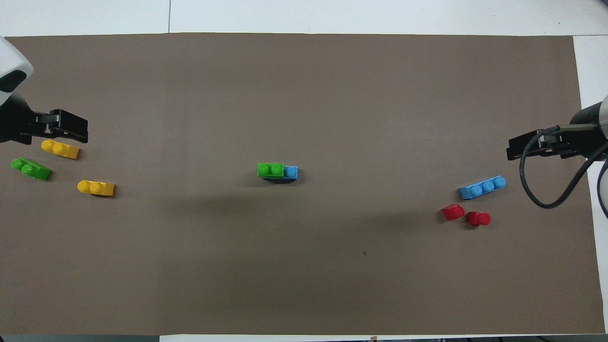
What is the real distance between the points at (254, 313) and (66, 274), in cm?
48.4
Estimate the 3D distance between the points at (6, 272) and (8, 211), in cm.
15.5
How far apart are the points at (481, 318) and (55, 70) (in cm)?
129.9
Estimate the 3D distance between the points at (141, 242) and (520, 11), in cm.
120.7
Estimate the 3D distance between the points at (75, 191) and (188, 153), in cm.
30.4
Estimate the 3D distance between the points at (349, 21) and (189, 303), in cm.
86.2
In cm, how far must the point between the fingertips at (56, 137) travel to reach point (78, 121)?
9.9
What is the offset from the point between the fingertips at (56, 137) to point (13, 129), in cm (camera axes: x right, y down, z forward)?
4.1, 0.2, -12.8
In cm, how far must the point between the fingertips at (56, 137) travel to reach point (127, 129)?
33.5
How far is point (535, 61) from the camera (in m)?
0.886
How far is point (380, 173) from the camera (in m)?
0.853
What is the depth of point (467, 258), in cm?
83.5
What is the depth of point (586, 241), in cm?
83.8
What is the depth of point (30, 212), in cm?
84.5
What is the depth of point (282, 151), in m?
0.866
